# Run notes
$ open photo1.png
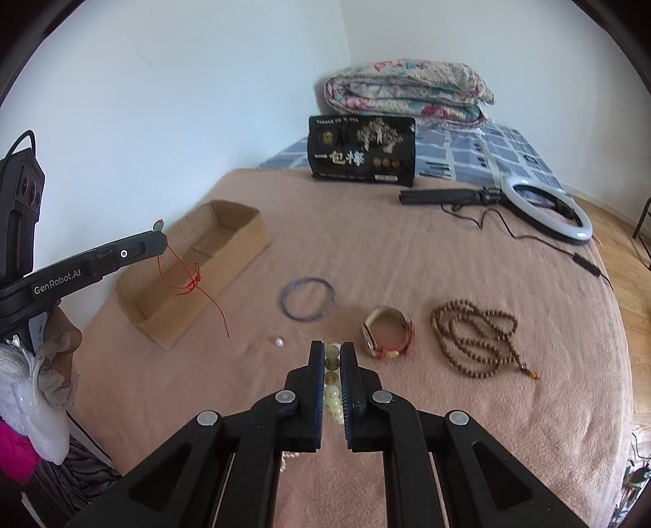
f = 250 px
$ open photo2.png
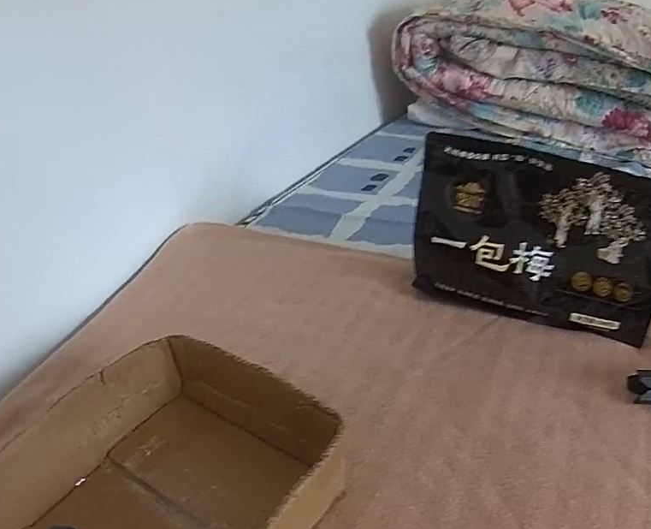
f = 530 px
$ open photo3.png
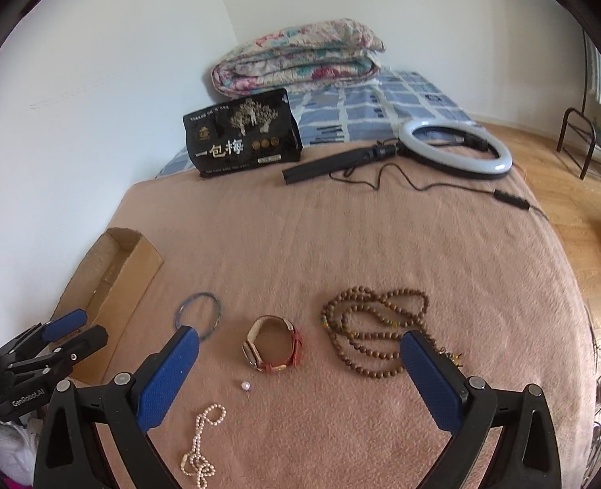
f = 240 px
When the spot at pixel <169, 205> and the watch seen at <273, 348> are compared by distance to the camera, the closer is the watch seen at <273, 348>.
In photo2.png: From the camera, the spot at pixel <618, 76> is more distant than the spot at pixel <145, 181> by 11.4 inches.
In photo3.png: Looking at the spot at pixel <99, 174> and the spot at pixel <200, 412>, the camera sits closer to the spot at pixel <200, 412>.
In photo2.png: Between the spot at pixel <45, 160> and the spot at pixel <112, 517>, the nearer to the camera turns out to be the spot at pixel <112, 517>.
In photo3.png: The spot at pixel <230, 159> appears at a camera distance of 18.5 inches.
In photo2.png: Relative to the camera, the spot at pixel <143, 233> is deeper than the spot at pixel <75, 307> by 3.0 inches.
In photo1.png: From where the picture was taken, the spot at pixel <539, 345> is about 8.4 inches away.
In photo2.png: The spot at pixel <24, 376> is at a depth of 17.8 inches.
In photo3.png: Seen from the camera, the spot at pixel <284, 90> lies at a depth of 15.3 inches.
